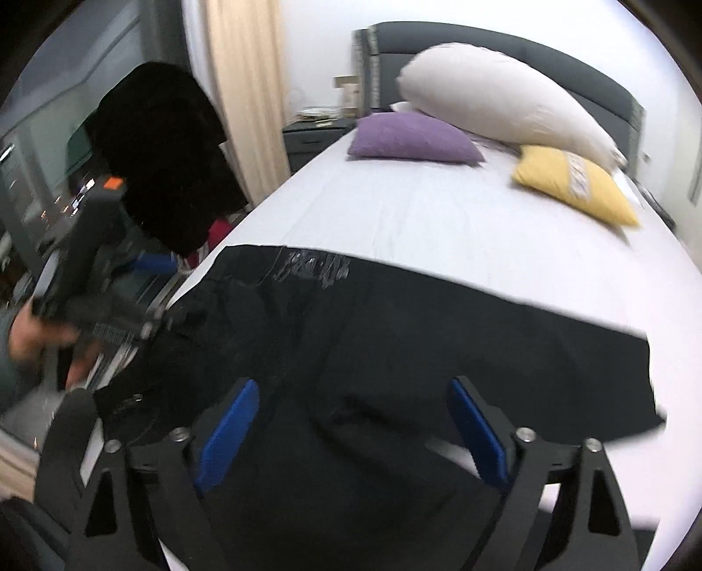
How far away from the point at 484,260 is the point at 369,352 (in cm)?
28.1

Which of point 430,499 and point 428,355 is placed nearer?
point 430,499

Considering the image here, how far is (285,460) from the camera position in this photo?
230 mm

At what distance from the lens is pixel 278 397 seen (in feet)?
0.91

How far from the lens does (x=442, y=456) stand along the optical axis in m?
0.22

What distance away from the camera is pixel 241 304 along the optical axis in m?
0.35

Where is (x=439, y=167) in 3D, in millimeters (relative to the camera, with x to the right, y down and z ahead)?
(265, -423, 737)

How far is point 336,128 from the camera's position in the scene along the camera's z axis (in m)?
1.46

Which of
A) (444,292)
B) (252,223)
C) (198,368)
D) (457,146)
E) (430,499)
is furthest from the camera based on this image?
(457,146)

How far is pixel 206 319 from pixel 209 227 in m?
0.89

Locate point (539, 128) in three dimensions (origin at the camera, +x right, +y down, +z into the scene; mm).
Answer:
(750, -713, 732)

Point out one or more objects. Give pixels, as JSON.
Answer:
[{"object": "dark padded headboard", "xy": [548, 57]}]

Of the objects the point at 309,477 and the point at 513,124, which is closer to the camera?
the point at 309,477

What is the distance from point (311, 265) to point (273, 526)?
0.34 m

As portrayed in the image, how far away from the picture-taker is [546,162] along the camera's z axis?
60.6cm

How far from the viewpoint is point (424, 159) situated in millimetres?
786

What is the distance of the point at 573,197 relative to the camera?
56.0 cm

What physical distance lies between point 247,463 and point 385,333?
216mm
